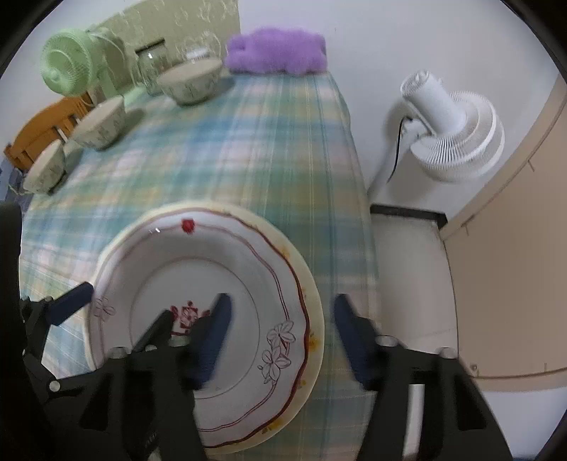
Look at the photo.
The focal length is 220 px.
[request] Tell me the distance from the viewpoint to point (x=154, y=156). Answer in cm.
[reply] 26.1 centimetres or so.
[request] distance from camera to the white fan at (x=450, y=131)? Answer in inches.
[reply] The depth is 13.1 inches.
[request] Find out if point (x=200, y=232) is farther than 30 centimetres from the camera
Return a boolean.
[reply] false
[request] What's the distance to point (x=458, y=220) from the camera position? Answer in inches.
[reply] Around 33.6 inches.
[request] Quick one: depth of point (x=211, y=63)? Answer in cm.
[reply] It's about 29.2 centimetres away.
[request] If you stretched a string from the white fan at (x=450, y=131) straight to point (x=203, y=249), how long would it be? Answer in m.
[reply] approx 0.537 metres
